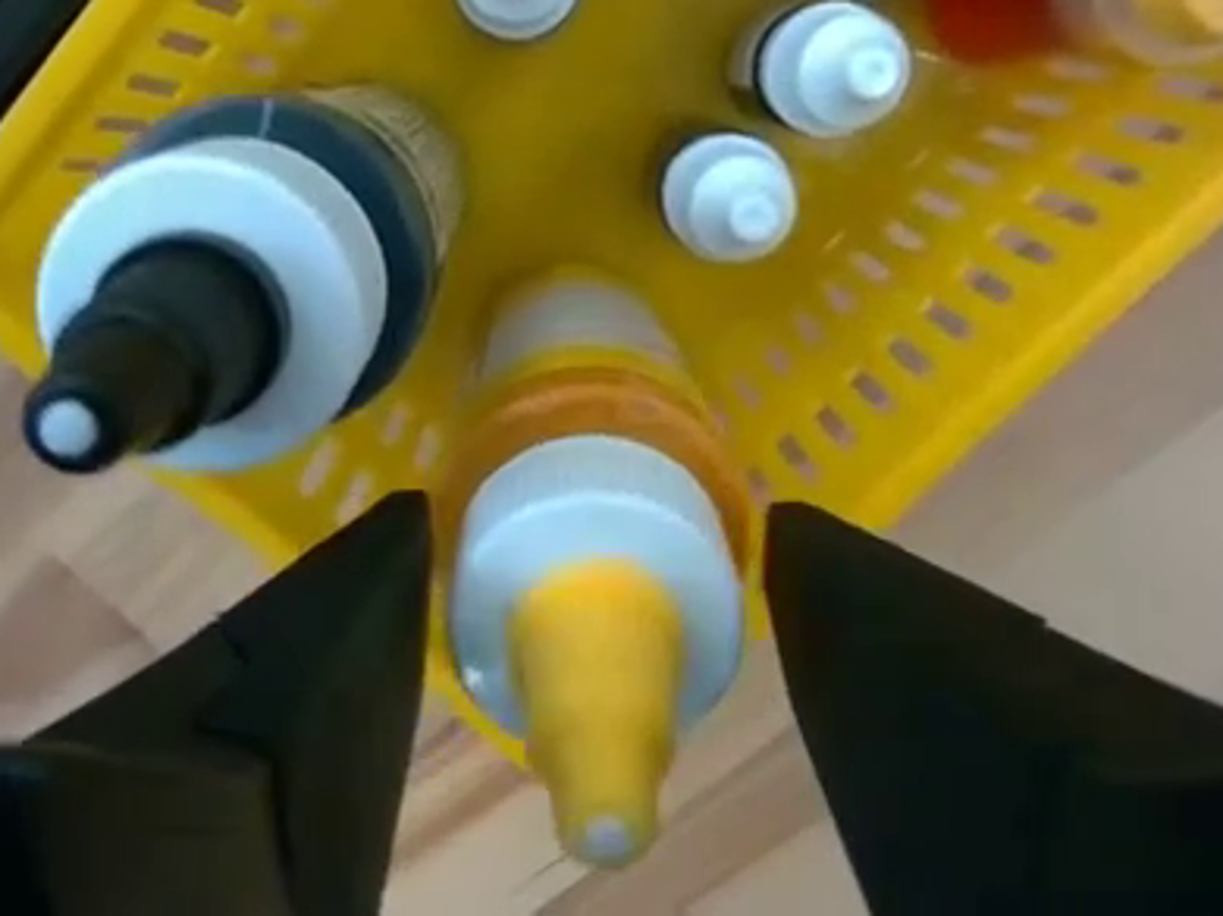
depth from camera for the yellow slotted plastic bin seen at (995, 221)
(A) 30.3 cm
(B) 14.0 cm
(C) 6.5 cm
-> (B) 14.0 cm
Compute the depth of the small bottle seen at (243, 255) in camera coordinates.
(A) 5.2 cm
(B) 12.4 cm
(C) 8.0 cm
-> (C) 8.0 cm
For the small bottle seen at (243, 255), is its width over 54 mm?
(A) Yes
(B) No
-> (B) No
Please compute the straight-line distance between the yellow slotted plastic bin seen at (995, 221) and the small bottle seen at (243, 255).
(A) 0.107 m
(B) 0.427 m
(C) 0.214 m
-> (A) 0.107 m
